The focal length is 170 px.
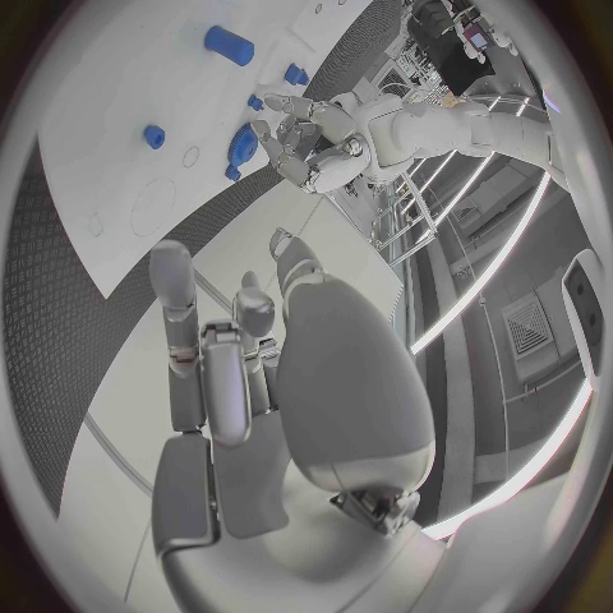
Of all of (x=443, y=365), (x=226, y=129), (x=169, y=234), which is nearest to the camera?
(x=226, y=129)

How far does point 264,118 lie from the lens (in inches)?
8.45

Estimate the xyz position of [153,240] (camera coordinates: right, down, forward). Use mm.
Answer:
(-198, -72, 175)

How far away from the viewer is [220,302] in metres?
1.014

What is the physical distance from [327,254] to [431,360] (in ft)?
6.732

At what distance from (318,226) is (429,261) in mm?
2720

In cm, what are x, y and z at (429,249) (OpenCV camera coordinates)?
(252.3, -90.9, 277.2)

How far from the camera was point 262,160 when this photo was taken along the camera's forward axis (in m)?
0.334

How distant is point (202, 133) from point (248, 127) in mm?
87

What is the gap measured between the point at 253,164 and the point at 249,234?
843 millimetres

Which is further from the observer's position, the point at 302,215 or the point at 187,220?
the point at 302,215

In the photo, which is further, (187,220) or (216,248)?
(216,248)

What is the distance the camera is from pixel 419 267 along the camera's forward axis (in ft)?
9.667

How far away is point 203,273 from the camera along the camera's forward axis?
0.973 metres

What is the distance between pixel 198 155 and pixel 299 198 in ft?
3.991

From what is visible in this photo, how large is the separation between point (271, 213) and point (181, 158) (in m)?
1.106

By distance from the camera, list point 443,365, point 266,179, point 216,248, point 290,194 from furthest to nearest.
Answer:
point 443,365 → point 290,194 → point 216,248 → point 266,179

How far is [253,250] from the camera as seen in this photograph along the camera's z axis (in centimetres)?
112.6

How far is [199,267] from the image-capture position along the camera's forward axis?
37.68 inches

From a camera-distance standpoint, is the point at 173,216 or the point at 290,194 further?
the point at 290,194

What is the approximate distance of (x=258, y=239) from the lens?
1134mm

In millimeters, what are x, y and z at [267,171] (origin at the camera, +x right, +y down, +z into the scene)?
(-96, -308, 427)

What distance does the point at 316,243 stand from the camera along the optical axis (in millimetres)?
1287
